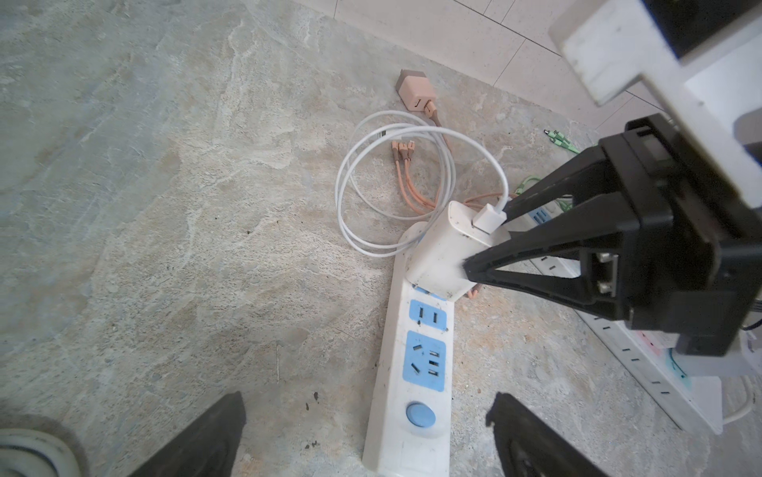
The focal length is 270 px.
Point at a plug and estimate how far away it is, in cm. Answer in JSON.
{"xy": [414, 86], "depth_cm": 36.4}
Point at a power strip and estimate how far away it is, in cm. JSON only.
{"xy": [411, 406], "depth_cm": 17.9}
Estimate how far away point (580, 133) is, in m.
0.570
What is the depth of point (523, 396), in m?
0.248
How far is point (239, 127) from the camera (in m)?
0.266
